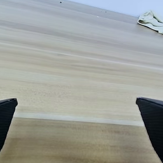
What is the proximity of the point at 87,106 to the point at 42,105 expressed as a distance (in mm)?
49

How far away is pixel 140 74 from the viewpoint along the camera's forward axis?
21.9 centimetres

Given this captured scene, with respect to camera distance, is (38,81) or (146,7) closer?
(38,81)

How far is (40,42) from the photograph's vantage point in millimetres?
220

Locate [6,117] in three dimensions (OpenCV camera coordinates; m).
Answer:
(-0.051, 0.024, 0.080)

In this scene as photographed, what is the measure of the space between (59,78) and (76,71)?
0.032 m

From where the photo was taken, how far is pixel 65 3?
47.2cm

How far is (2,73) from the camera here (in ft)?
0.473

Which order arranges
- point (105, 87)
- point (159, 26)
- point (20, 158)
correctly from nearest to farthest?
1. point (20, 158)
2. point (105, 87)
3. point (159, 26)

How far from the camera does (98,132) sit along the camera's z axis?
4.65 inches

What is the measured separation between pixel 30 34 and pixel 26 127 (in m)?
0.189

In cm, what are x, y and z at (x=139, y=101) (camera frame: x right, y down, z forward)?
(4.3, 1.5, 9.6)

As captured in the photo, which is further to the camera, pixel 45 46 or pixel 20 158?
pixel 45 46

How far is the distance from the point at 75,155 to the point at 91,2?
23.00 inches

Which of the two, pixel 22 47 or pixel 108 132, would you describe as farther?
pixel 22 47

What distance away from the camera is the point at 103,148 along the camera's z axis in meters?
0.108

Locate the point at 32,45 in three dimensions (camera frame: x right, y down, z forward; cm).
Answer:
(-8.2, -6.0, 20.6)

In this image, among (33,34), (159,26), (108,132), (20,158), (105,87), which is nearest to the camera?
(20,158)

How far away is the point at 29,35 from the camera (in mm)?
229

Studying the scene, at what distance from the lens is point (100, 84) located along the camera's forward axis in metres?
0.174

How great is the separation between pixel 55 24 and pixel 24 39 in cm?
11.2

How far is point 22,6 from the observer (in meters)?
0.339

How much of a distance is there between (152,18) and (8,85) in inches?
24.84
